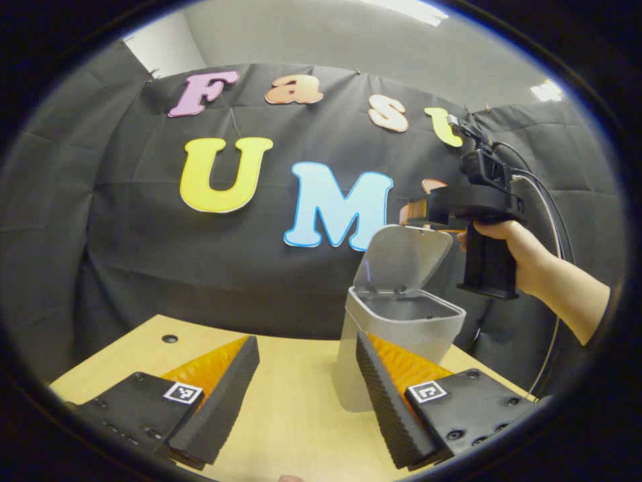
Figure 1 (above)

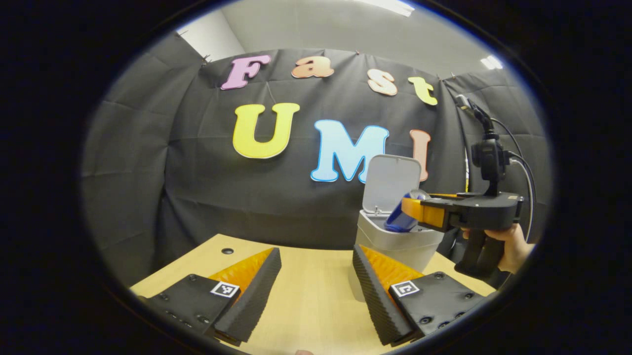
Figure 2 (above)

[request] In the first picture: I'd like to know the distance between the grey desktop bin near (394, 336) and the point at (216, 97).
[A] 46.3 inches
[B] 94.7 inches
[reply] [A]
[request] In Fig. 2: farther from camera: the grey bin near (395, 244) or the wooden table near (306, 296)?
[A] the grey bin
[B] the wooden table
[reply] [B]
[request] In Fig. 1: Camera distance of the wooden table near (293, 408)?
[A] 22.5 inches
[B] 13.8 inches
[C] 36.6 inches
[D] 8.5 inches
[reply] [B]
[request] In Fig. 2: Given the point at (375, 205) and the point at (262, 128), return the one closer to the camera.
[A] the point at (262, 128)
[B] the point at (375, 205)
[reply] [B]
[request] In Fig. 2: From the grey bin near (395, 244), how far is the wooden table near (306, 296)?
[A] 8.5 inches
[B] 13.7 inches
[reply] [B]
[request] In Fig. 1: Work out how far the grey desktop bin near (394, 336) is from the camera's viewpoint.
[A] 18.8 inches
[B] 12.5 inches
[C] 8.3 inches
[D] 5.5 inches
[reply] [B]
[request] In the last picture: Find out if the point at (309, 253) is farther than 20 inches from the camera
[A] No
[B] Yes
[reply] [B]
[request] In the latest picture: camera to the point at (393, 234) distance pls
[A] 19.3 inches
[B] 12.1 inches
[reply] [B]
